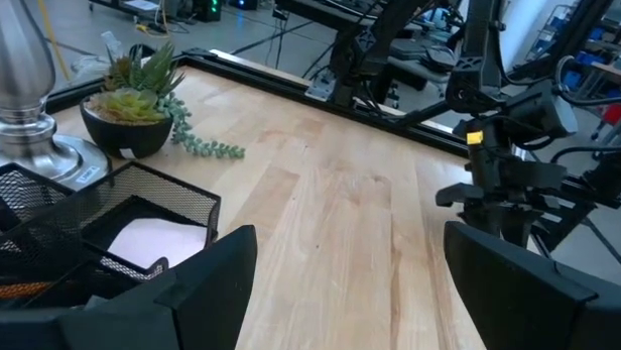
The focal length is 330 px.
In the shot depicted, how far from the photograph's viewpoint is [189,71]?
0.722m

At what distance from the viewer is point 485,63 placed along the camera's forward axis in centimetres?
44.7

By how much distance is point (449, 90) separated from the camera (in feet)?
1.570

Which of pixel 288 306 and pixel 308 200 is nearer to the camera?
pixel 288 306

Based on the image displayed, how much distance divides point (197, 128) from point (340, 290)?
0.347 m

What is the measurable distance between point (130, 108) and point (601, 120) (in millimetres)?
5898

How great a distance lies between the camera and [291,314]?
11.46 inches

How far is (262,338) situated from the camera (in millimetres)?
266

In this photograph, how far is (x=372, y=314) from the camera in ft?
1.024

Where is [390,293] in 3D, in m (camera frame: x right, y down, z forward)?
(0.084, 0.124, 0.339)

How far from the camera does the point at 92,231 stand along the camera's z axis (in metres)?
0.303

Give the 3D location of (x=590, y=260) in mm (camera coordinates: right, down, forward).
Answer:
(1825, 559, 2065)

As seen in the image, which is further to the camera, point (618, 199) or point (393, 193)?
point (618, 199)

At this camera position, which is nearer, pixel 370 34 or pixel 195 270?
pixel 195 270

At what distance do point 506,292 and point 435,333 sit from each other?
278 mm

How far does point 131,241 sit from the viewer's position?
0.300 meters

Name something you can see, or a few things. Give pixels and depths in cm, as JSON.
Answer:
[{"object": "organizer", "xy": [93, 224], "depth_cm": 31.0}]

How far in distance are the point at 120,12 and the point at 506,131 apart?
4.847m
